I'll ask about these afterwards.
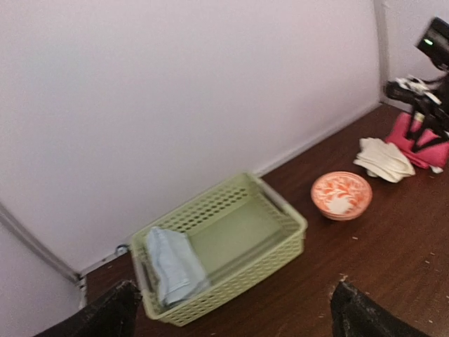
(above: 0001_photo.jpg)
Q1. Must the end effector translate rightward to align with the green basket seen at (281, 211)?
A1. yes

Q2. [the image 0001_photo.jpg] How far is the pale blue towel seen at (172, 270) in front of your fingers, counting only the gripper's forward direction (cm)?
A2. 22.2

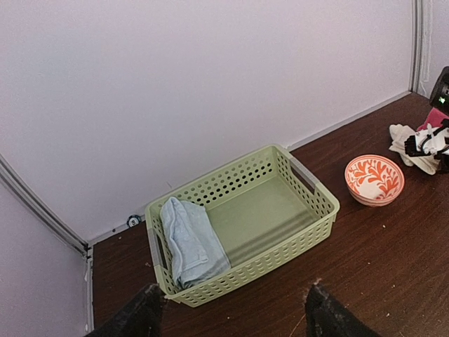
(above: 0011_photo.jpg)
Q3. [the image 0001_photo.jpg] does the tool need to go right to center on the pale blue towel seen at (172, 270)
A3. no

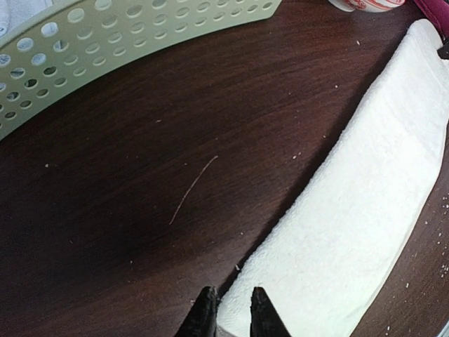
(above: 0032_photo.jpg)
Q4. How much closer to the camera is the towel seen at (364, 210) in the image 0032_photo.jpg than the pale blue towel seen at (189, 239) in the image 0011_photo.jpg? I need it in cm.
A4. 20.4

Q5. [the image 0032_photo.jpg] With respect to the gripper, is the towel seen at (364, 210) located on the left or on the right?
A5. right

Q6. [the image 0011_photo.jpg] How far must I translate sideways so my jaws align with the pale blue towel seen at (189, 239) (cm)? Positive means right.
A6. -7.1

